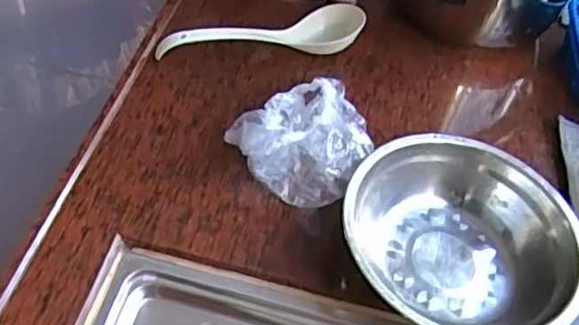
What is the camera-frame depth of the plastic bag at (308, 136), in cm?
56.3
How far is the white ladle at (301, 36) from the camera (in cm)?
67.7
